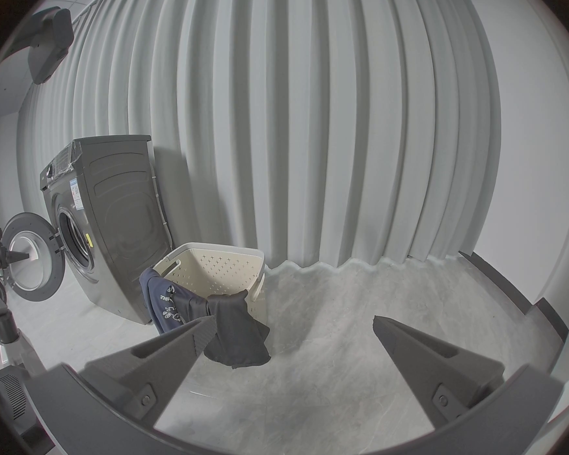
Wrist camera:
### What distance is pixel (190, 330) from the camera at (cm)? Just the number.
7.4

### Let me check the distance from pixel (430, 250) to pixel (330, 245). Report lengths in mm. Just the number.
763

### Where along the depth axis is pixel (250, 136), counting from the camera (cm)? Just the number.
79.3

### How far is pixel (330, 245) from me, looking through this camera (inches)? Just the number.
39.2

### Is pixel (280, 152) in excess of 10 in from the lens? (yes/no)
Yes.

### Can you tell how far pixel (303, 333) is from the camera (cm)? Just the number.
63.9

